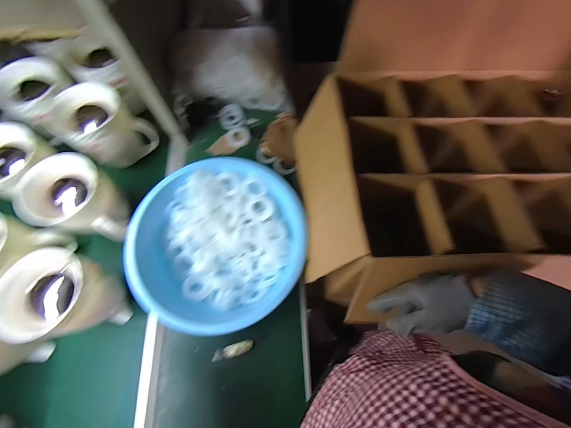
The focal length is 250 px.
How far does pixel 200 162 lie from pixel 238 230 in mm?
181

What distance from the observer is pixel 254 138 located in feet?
2.525

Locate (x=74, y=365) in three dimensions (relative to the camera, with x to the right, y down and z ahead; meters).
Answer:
(-0.508, 0.365, 0.611)

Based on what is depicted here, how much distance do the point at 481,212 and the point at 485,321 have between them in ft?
0.950

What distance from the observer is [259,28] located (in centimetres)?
77.1

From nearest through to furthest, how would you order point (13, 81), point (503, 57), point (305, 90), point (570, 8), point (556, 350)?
point (556, 350) < point (570, 8) < point (503, 57) < point (13, 81) < point (305, 90)

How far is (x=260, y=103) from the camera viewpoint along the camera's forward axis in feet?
2.651

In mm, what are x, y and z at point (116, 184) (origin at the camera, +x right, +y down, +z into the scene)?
(-436, -75, 656)

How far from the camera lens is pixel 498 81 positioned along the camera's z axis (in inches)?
22.91

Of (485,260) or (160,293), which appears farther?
(160,293)

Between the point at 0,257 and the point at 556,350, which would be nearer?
the point at 556,350

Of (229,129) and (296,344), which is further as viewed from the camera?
(229,129)

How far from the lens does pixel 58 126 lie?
58.1 cm

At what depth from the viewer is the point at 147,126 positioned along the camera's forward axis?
0.702 meters

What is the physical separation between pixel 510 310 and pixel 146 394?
68.5cm

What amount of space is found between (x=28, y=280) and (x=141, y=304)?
206 mm

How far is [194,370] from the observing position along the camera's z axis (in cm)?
58.2

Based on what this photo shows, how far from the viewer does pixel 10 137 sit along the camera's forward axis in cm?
64.1

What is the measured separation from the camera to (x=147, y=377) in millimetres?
567

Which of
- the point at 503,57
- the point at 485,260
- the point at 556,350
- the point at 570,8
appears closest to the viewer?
the point at 556,350

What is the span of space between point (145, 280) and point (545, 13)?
927 millimetres

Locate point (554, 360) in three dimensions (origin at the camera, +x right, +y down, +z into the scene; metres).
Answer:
(0.284, 0.154, 0.267)

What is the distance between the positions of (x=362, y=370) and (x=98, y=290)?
51.1 centimetres
